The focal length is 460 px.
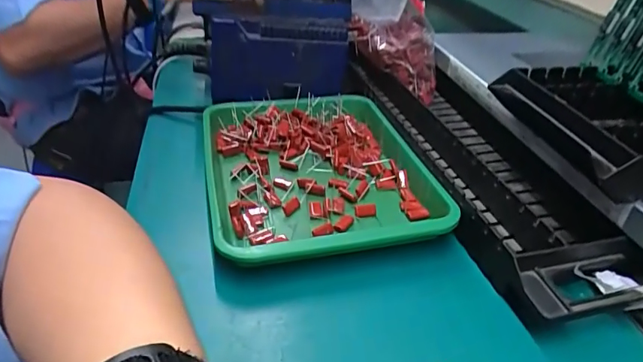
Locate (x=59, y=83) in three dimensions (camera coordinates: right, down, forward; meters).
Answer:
(-0.474, -0.176, 0.839)

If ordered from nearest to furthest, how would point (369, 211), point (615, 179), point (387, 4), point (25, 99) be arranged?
point (615, 179) → point (369, 211) → point (387, 4) → point (25, 99)

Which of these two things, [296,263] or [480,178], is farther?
[480,178]

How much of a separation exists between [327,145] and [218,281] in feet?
0.555

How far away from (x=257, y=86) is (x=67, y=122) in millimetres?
509

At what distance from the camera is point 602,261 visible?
0.947 ft

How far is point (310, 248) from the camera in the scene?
28.3 cm

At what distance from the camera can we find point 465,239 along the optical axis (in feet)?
1.030

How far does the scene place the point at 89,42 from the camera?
787 millimetres

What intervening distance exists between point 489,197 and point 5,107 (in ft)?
3.040

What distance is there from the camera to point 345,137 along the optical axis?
1.372ft

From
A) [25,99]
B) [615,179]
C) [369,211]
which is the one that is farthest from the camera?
[25,99]

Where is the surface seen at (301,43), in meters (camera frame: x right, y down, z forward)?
(-0.021, -0.143, 0.481)

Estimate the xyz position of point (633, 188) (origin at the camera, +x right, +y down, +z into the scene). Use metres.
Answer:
(0.183, 0.005, 0.271)

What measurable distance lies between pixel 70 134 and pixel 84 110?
0.179 feet

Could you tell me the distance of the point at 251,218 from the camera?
0.327m

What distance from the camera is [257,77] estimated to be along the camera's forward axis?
1.702 feet

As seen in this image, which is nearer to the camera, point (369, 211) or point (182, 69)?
point (369, 211)

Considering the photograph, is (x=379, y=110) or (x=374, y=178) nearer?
(x=374, y=178)

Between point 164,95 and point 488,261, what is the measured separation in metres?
0.501

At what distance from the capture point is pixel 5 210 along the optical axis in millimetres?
223

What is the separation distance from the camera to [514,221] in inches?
12.72

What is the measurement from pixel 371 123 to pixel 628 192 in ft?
0.741
